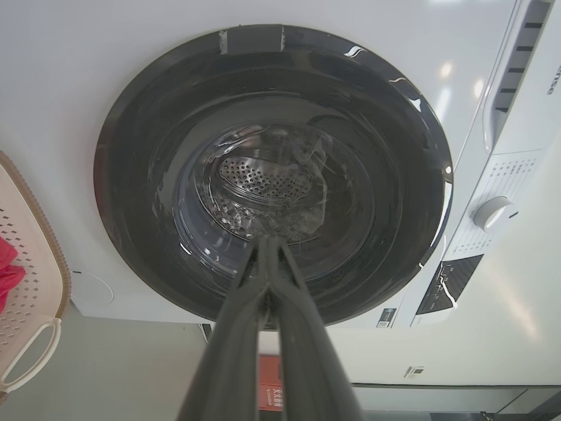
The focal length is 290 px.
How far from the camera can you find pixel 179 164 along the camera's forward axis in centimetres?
39.5

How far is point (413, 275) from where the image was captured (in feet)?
1.536

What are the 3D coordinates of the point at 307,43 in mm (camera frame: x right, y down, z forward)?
(26, -163, 287)

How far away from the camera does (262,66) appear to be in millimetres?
299

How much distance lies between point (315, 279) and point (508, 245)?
407 mm

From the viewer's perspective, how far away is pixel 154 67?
0.302 metres

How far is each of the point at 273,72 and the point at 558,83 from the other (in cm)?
34.5

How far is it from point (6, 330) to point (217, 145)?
41.2 cm

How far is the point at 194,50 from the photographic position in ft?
0.954

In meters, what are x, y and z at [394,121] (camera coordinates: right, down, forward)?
(0.129, -0.101, 0.334)

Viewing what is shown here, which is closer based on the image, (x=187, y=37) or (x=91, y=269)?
(x=187, y=37)

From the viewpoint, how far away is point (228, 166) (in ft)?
1.395

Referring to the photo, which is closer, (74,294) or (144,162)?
(144,162)

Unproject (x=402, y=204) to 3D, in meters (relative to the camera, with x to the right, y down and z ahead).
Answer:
(0.172, -0.008, 0.412)

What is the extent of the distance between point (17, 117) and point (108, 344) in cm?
61.8

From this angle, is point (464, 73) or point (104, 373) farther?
point (104, 373)

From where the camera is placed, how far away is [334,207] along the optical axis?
459mm

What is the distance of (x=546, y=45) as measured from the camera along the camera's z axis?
1.044ft

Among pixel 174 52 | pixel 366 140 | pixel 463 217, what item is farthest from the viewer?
pixel 463 217

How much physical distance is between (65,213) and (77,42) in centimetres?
26.8

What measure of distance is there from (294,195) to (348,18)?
0.797 ft

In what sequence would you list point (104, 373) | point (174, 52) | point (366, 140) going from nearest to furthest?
point (174, 52) < point (366, 140) < point (104, 373)

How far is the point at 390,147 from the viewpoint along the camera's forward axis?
1.181 ft
